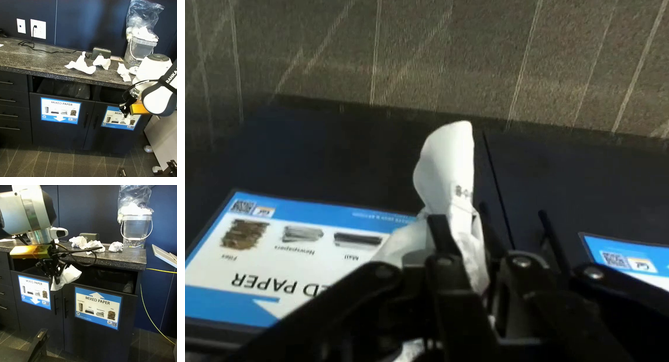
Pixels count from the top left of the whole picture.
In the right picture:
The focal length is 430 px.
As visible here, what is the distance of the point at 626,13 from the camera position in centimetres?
86.6

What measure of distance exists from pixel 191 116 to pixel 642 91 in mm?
999

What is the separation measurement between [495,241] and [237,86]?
3.056 ft

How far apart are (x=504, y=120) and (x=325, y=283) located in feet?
2.08

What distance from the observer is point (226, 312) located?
39.6 cm

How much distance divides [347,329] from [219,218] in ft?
1.57

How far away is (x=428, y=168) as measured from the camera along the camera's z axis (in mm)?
176

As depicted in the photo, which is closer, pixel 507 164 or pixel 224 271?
pixel 224 271

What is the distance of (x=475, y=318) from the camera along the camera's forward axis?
9.5 cm

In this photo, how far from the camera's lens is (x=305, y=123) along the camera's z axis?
802 millimetres

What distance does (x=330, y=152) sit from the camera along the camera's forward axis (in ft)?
2.34

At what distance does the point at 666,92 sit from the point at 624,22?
0.613 ft

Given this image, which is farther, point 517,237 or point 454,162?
point 517,237

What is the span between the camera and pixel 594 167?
80.9 centimetres

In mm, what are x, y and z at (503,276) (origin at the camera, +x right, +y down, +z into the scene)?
(22, 28, 130)

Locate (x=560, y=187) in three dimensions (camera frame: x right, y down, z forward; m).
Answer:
(0.214, 0.011, 0.720)

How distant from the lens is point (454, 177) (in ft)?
0.54

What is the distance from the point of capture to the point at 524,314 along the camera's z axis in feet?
0.37

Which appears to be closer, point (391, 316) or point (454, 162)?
point (391, 316)

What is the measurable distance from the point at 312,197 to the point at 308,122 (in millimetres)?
267

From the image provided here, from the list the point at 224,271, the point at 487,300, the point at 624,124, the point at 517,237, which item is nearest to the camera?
the point at 487,300

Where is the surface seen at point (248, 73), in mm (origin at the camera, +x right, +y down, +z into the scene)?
(-394, -239, 914)

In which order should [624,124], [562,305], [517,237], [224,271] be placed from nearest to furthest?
[562,305], [224,271], [517,237], [624,124]
